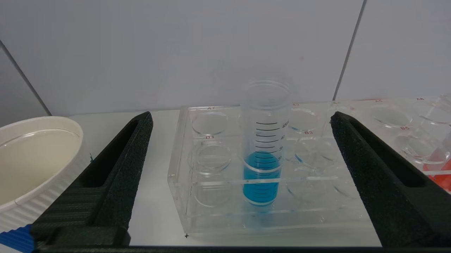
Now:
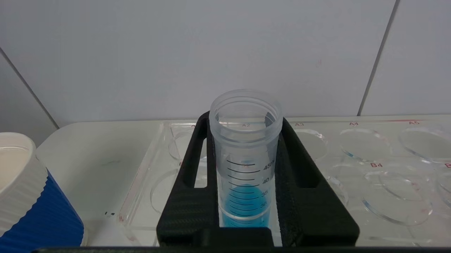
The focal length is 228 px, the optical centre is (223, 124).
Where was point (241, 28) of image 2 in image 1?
[241, 21]
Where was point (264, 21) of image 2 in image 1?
[261, 15]
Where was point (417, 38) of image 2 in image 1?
[379, 30]
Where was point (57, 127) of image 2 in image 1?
hidden
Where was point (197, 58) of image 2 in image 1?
[200, 48]
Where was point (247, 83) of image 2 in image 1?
[243, 70]
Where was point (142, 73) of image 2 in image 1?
[147, 63]
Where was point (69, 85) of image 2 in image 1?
[71, 77]
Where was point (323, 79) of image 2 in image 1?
[308, 65]
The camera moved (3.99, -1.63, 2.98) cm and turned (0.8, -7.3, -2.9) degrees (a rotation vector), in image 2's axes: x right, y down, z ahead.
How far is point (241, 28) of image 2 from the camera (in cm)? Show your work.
Same point in image 1: (241, 21)
Lens distortion: small
With the camera's turn undone = (241, 21) rotated by (-0.8, 7.3, 2.9) degrees = (276, 25)
Disparity in x = 276 - 241 = 35 px
Pixels from centre = 276 - 223 = 53 px
Depth = (focal length * move right - pixels from centre * move ahead) / disparity = (228 * 3.99 - 53 * 2.98) / 35 = (909.72 - 157.94) / 35 = 751.78 / 35 = 21.5 cm
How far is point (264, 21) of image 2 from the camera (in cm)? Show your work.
Same point in image 1: (261, 15)
Lens distortion: small
With the camera's turn undone = (261, 15) rotated by (-0.8, 7.3, 2.9) degrees = (297, 18)
Disparity in x = 297 - 264 = 33 px
Pixels from centre = 297 - 223 = 74 px
Depth = (focal length * move right - pixels from centre * move ahead) / disparity = (228 * 3.99 - 74 * 2.98) / 33 = (909.72 - 220.52) / 33 = 689.2 / 33 = 20.9 cm
